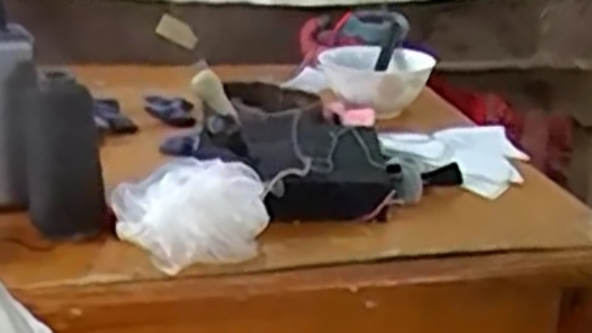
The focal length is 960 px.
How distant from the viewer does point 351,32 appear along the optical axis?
1219mm

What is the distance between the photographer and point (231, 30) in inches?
49.52

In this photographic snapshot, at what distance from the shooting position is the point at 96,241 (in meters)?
0.70

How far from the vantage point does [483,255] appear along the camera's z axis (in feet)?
2.27

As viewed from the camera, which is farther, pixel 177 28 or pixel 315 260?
pixel 177 28

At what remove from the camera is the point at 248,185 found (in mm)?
693

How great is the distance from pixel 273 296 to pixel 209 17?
0.66 metres

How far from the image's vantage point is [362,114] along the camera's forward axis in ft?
3.31

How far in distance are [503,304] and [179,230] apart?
23.1 cm

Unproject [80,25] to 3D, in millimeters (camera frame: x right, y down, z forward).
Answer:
(-272, -179, 1310)

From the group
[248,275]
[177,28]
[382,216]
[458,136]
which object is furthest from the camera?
[177,28]

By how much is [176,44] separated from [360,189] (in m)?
0.61

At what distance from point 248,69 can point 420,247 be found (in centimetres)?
56.4

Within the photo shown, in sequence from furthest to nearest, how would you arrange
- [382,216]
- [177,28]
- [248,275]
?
[177,28], [382,216], [248,275]

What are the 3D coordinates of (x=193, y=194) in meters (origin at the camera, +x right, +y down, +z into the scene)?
(-0.069, 0.020, 0.672)

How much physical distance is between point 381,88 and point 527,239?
361 mm

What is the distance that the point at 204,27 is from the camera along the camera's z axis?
49.88 inches

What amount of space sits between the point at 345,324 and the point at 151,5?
70.1cm

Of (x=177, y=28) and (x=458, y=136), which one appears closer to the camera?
(x=458, y=136)

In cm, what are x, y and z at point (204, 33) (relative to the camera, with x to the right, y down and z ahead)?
(-11.3, -16.7, 126.4)

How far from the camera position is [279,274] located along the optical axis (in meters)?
0.67

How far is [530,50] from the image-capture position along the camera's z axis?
1487 millimetres
